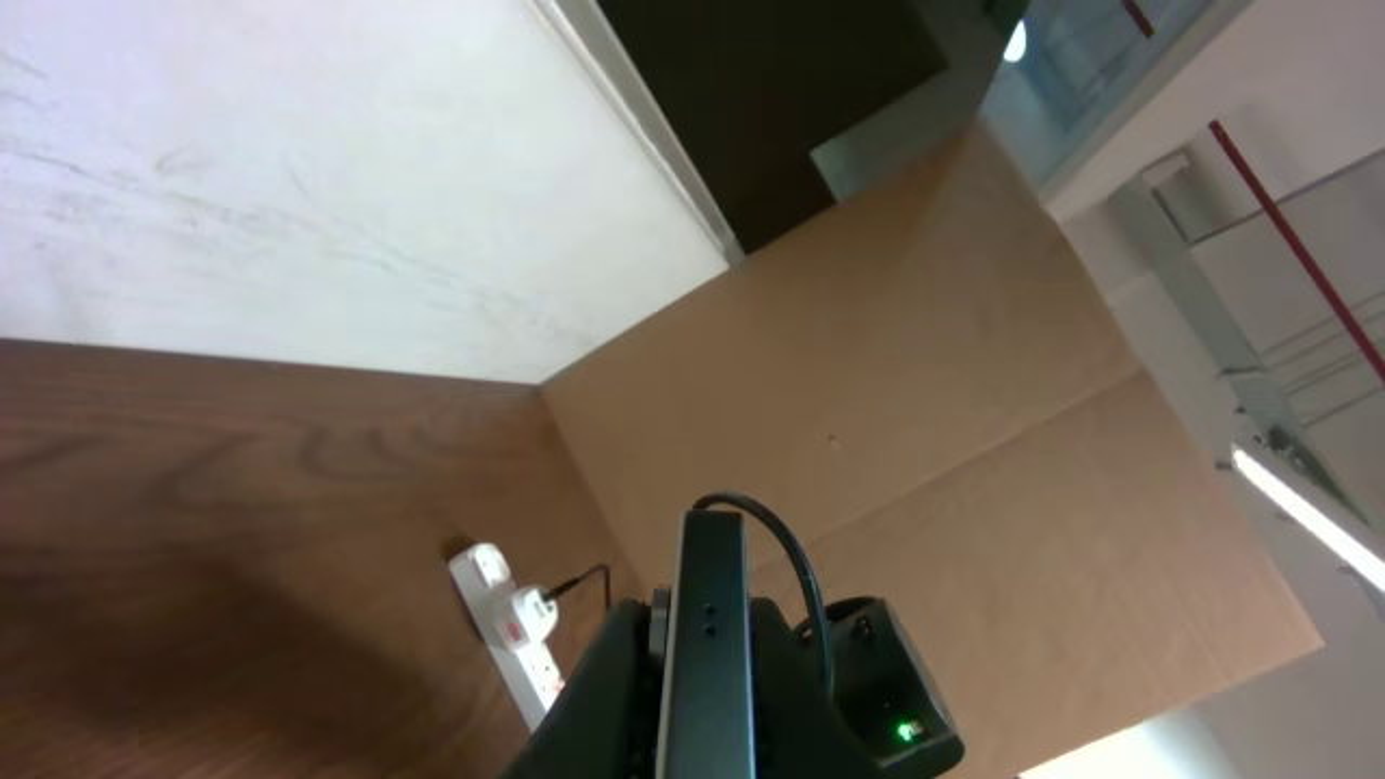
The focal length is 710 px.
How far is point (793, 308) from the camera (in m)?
1.021
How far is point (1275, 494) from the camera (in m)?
2.699
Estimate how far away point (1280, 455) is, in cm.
279.5
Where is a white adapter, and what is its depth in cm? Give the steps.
Pixel: (511, 609)
Edge pixels: (487, 646), (557, 611)
Size in pixels = √((557 - 487)² + (646 - 611)²) = 78 px
True size ≈ 7.0 cm
Distance = focal length · true size / size in pixels = 710 · 7.0 / 78 = 63.7 cm
